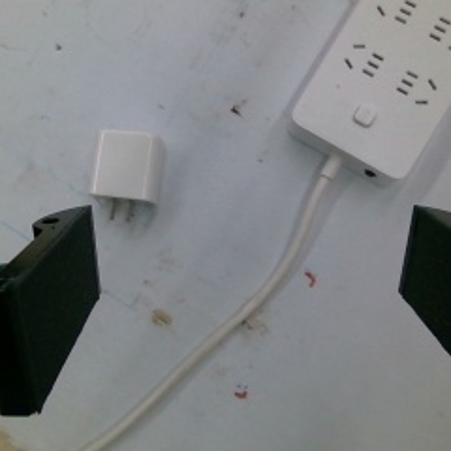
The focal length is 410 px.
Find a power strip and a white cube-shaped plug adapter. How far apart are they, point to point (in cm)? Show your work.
Power strip: pixel (382, 89), depth ~ 26.9 cm
White cube-shaped plug adapter: pixel (130, 153), depth ~ 29.2 cm
Difference in the image plane ~ 17.5 cm
Depth difference = 29.2 - 26.9 = 2.3 cm
Distance = sqrt(difference in the image plane**2 + depth difference**2) = sqrt(17.5**2 + 2.3**2) = 17.7 cm
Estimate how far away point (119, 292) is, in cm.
30.7
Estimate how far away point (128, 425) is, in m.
0.296
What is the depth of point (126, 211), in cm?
31.1
